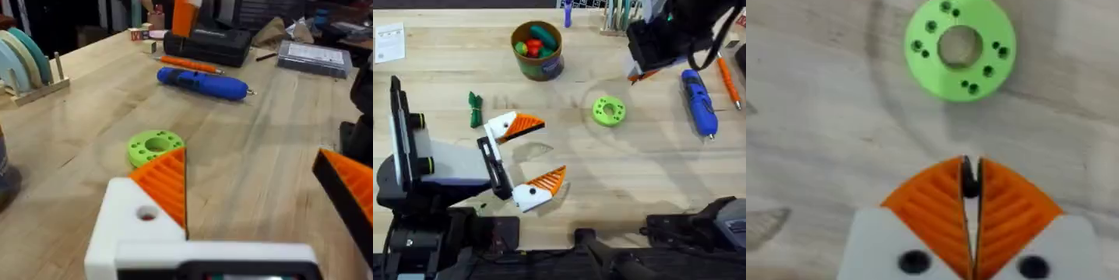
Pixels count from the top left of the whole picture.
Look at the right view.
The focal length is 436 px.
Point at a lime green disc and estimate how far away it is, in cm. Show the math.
Location: (960, 45)
Endpoints: (920, 6), (999, 84)
Span in the image = √((999 − 920)² + (84 − 6)²) = 111 px
Physical span ≈ 8.7 cm
Depth = focal length × physical span ÷ span in the image = 436 × 8.7 ÷ 111 = 34.2 cm
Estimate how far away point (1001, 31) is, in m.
0.341
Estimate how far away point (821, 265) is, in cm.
44.9
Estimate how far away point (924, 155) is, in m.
0.403
